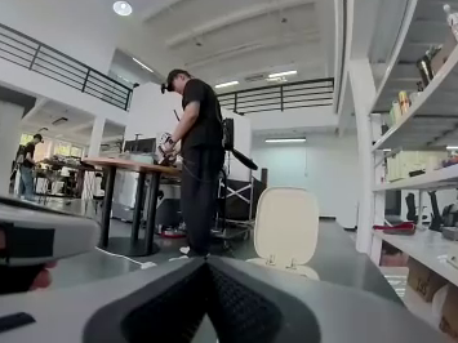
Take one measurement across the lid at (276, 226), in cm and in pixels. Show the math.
Physical size ≈ 18.7 cm
Edge pixels: (254, 226), (318, 226)
Apparent size = 318 − 254 = 64 px
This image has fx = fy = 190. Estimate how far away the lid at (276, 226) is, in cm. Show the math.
Distance = focal length × physical size / apparent size = 190 × 18.7 / 64 = 55.5 cm
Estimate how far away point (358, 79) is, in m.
1.822
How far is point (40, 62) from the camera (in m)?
3.823
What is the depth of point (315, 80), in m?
4.078
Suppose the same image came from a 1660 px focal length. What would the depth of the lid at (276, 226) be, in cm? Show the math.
Distance = focal length × physical size / apparent size = 1660 × 18.7 / 64 = 485.0 cm
